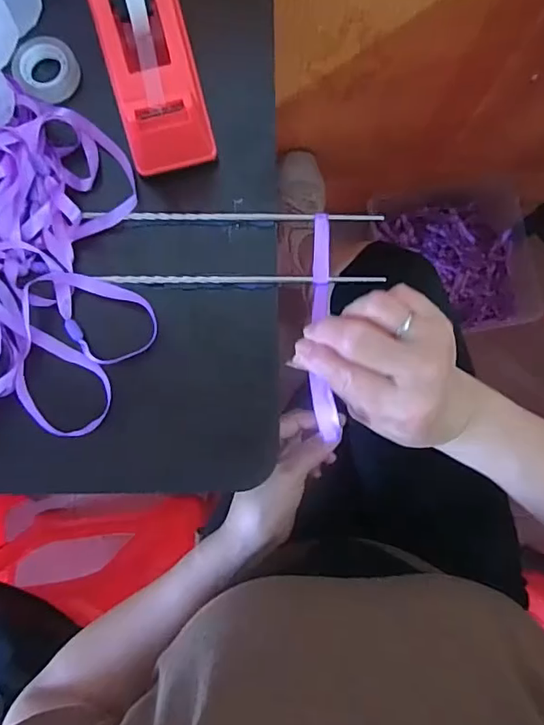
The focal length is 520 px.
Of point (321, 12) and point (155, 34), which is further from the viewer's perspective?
point (321, 12)

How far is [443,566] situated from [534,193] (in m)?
0.843

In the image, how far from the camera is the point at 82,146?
393 mm

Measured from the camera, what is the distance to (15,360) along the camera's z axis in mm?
369

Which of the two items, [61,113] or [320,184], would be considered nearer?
[61,113]

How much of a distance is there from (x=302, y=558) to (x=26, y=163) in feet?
1.278

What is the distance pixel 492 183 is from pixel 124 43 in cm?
88.9

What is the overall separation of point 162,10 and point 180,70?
3.9 centimetres

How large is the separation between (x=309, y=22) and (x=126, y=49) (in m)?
0.383

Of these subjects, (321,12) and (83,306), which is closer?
(83,306)

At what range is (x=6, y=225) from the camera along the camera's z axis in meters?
0.365

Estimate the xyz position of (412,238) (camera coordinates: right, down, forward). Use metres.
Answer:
(0.289, -0.255, 1.067)

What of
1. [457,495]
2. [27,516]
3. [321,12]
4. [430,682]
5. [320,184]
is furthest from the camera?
[27,516]

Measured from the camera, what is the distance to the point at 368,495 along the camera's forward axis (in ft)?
1.693

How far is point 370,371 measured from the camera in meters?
0.295

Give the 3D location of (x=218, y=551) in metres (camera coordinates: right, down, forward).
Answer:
(-0.043, 0.151, 0.415)

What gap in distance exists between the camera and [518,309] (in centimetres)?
107.6

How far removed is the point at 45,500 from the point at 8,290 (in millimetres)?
882

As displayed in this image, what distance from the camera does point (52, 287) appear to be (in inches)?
14.81

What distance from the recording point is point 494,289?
42.64 inches

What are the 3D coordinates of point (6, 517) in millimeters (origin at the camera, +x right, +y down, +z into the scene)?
(-544, 318, 1065)

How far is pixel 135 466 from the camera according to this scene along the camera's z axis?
1.255 ft

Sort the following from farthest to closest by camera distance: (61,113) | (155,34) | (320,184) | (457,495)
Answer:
(320,184) → (457,495) → (61,113) → (155,34)
